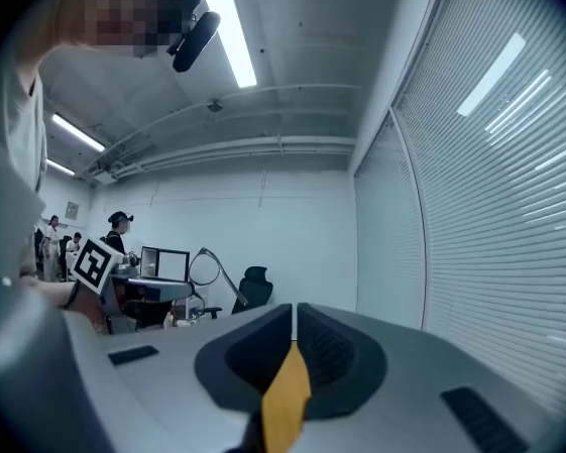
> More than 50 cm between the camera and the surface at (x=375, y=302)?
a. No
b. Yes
b. Yes
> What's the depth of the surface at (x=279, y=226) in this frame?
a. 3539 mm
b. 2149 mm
b. 2149 mm
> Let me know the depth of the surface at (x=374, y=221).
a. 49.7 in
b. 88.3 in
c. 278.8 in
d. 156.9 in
a. 49.7 in
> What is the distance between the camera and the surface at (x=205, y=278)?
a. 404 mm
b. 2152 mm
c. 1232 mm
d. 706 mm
b. 2152 mm
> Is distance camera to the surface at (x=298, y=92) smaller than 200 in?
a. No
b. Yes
b. Yes
